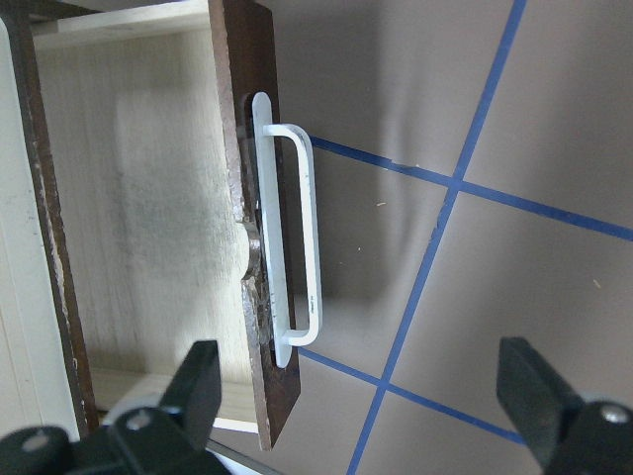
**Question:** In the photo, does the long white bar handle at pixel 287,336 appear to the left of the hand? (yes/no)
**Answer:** yes

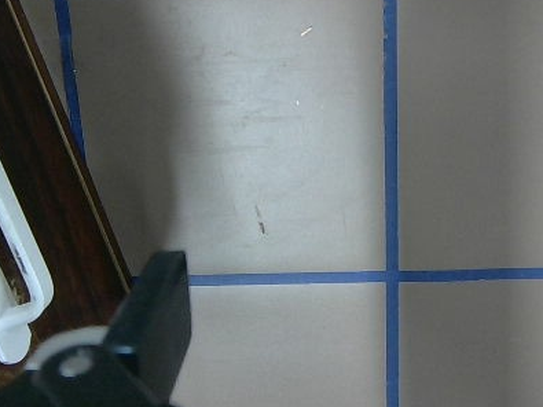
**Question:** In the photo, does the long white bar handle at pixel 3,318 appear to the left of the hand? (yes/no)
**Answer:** yes

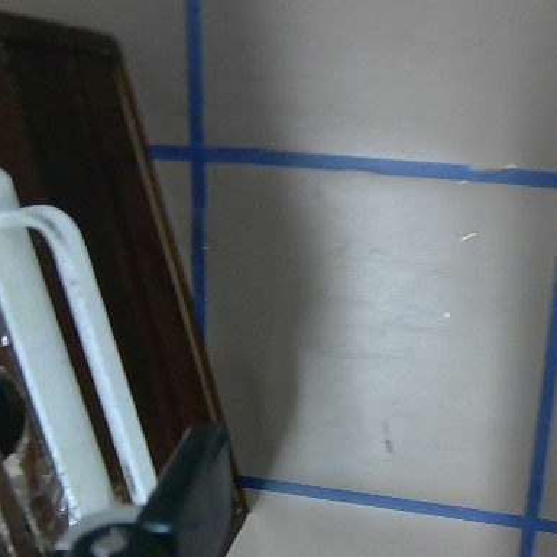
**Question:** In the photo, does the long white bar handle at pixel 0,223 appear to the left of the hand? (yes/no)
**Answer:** yes

